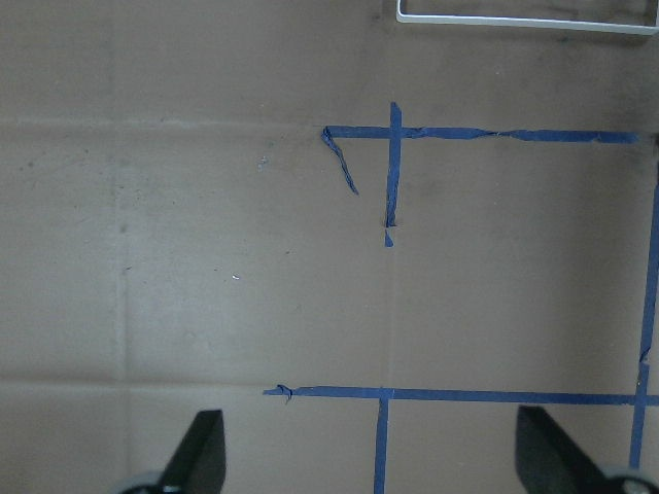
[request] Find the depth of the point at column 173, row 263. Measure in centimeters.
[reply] 44.2 centimeters
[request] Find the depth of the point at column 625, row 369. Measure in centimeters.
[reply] 44.6 centimeters
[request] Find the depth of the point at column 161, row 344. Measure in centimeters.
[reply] 44.9 centimeters
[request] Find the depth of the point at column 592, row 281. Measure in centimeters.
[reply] 43.8 centimeters
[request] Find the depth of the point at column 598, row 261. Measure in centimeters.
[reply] 43.6 centimeters
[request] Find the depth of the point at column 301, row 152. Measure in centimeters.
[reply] 43.0 centimeters
